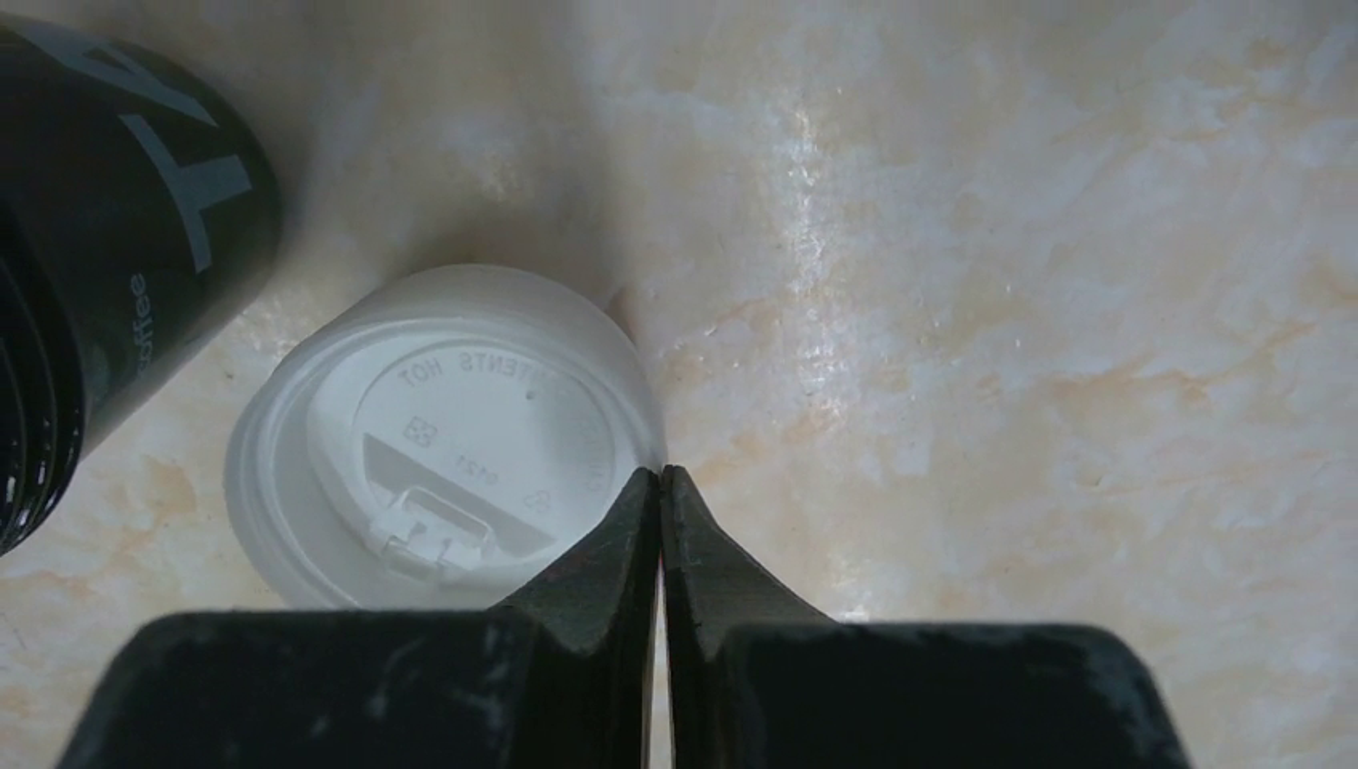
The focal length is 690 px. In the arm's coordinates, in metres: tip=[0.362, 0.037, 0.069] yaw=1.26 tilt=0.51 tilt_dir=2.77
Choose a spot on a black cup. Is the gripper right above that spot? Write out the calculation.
Black cup: at (138, 185)
Where the gripper would land: (657, 395)
Error right in the picture ≈ -0.083 m
Error up in the picture ≈ 0.063 m
Picture right, in the arm's axes = (cos(yaw), sin(yaw)) = (cos(1.26), sin(1.26)) = (0.306, 0.952)
Picture up, in the arm's axes = (-sin(yaw), cos(yaw)) = (-0.952, 0.306)
Move = error right * picture right + error up * picture up = -0.083 * (0.306, 0.952) + 0.063 * (-0.952, 0.306) = (-0.085, -0.060) m
Goal = tip + move = (0.362, 0.037) + (-0.085, -0.060) = (0.277, -0.023) m
Distance to move = sqrt((-0.085)^2 + (-0.060)^2) = 0.104 m
Lined up (within 0.02 m)? 0.104 >= 0.02, so no
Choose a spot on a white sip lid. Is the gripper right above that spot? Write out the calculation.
White sip lid: at (450, 431)
Where the gripper would land: (657, 395)
Error right in the picture ≈ -0.045 m
Error up in the picture ≈ 0.010 m (as if seen from straight overhead; perspective puts the point's pixel below the landing spot)
Picture right, in the arm's axes = (cos(yaw), sin(yaw)) = (cos(1.26), sin(1.26)) = (0.306, 0.952)
Picture up, in the arm's axes = (-sin(yaw), cos(yaw)) = (-0.952, 0.306)
Move = error right * picture right + error up * picture up = -0.045 * (0.306, 0.952) + 0.010 * (-0.952, 0.306) = (-0.023, -0.040) m
Goal = tip + move = (0.362, 0.037) + (-0.023, -0.040) = (0.339, -0.003) m
Distance to move = sqrt((-0.023)^2 + (-0.040)^2) = 0.046 m
Lined up (within 0.02 m)? 0.046 >= 0.02, so no
